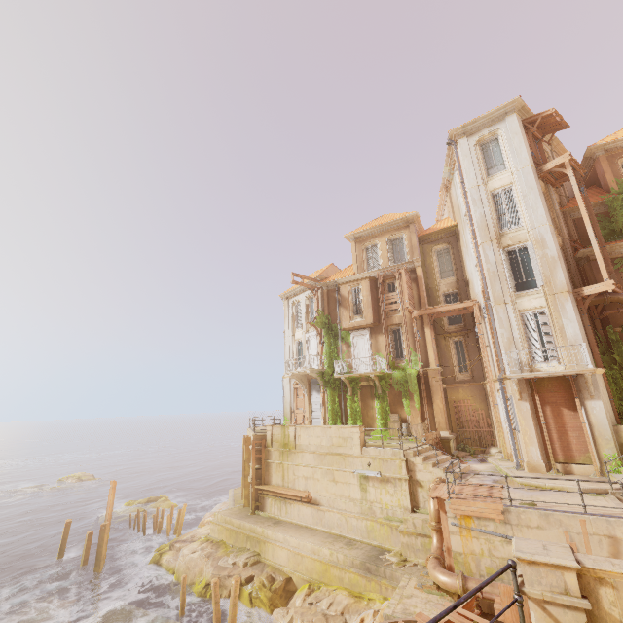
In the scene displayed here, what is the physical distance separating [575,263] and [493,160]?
7.95m

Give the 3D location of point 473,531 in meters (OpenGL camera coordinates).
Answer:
(5.69, -7.75, -10.95)

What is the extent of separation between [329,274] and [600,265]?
19.5 metres

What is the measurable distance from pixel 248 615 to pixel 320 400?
13.7 metres

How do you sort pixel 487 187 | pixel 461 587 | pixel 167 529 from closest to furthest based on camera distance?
pixel 461 587 → pixel 487 187 → pixel 167 529

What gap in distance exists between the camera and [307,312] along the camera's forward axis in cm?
2958

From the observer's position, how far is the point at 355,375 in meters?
22.9

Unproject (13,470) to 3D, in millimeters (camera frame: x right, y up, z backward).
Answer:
(-64173, -34233, -67000)

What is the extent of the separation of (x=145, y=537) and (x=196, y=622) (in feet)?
42.4

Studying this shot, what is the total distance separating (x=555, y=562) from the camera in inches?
139

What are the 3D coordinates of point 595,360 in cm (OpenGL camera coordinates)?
(1369, -237, -1502)

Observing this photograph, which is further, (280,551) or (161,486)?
(161,486)

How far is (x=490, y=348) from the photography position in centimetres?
1980

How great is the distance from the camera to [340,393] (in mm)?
25062

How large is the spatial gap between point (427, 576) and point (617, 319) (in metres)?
15.6

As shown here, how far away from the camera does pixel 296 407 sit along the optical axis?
1125 inches

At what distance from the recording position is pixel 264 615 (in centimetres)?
1547

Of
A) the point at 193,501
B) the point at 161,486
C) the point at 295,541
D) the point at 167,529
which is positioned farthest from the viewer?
the point at 161,486

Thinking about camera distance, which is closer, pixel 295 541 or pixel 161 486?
pixel 295 541

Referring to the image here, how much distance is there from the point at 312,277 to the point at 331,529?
19095 mm

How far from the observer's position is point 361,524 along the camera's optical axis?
16.5m

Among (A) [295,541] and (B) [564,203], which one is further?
(B) [564,203]

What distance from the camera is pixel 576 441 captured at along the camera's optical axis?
14.4 m
